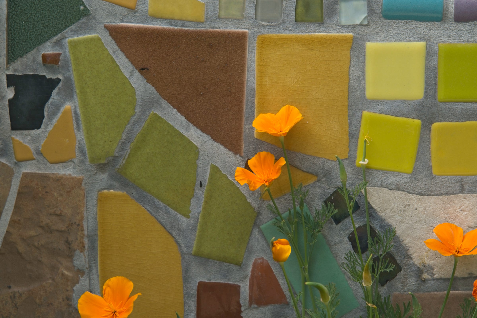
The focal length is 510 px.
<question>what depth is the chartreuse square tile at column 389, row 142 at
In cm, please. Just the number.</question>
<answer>43.3</answer>
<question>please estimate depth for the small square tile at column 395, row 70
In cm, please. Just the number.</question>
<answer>42.9</answer>
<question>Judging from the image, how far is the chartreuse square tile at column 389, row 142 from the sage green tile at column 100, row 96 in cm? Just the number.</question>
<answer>25.0</answer>
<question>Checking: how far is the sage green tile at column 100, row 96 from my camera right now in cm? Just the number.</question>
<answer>43.4</answer>
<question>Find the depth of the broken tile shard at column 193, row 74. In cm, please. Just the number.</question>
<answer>43.4</answer>
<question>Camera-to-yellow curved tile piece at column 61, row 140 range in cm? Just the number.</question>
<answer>43.7</answer>
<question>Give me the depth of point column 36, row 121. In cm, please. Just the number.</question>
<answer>43.7</answer>
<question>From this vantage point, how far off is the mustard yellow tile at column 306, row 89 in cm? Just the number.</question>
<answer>43.5</answer>
